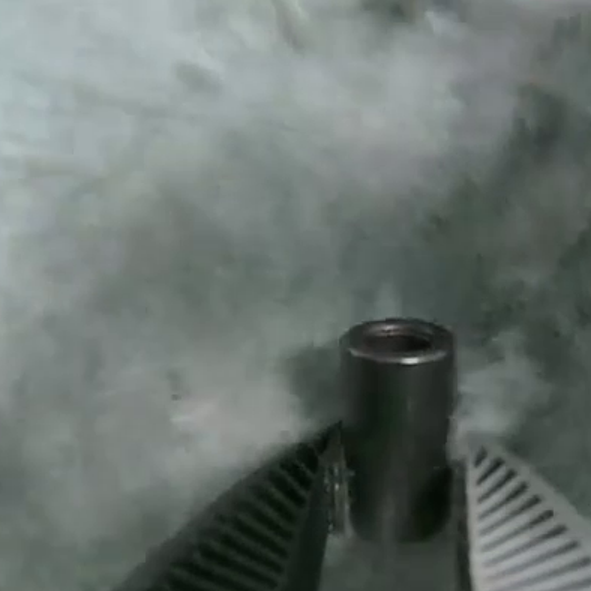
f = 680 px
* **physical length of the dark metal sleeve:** 39 millimetres.
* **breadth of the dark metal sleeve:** 18 millimetres.
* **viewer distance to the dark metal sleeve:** 112 millimetres.
